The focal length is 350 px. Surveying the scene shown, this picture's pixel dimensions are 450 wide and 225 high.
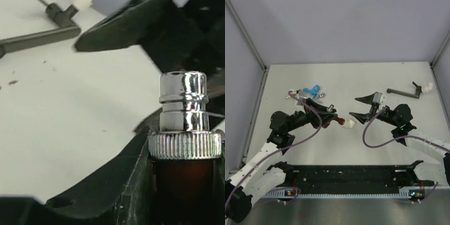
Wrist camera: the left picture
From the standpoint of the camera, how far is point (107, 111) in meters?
0.606

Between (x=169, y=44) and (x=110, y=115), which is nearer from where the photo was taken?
(x=169, y=44)

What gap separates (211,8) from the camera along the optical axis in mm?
268

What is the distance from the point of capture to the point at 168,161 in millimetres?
110

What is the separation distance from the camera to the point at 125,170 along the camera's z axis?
3.90 inches

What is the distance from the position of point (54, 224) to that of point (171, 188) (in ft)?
0.235

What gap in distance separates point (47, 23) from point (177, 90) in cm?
66.6

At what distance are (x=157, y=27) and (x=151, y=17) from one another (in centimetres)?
1.6

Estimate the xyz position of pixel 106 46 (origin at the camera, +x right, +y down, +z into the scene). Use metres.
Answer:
(-0.004, -0.049, 0.265)

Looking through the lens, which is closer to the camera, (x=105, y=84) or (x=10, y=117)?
(x=10, y=117)

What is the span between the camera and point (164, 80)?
4.54 inches

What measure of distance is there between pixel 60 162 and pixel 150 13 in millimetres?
296

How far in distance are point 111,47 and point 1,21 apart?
482mm

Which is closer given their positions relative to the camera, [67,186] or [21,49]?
[67,186]

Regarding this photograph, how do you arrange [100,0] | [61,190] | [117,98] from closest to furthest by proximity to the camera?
[61,190]
[117,98]
[100,0]

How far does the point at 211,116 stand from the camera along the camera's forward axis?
0.860ft

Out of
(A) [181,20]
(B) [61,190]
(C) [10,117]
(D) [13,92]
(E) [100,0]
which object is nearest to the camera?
(A) [181,20]

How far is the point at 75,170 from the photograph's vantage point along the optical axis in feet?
1.652

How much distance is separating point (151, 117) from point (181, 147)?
0.392ft

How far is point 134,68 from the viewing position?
28.26 inches

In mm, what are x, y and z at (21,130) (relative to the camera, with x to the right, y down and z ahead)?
(-125, 25, 525)

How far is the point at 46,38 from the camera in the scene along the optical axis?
671 mm

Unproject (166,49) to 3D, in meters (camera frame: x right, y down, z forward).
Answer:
(0.044, -0.052, 0.287)
